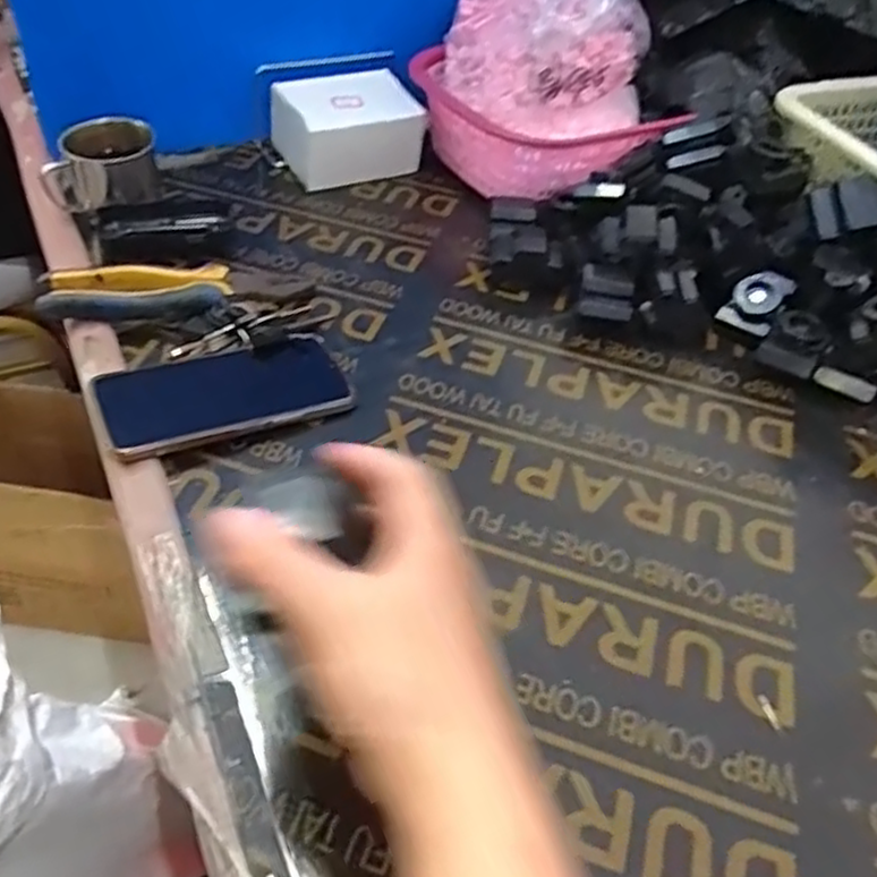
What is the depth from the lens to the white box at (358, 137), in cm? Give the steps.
Edge pixels: (270, 125), (428, 125)
Real span across the view ~ 15.1 cm
Apparent span = 428 - 270 = 158 px
Focal length ~ 780 px
Depth = focal length * real span / apparent span = 780 * 15.1 / 158 = 74.5 cm
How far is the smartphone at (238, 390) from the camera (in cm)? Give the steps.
Edge pixels: (103, 420), (342, 372)
Real span across the view ~ 16.4 cm
Apparent span = sqrt((342 - 103)**2 + (420 - 372)**2) = 244 px
Depth = focal length * real span / apparent span = 780 * 16.4 / 244 = 52.4 cm
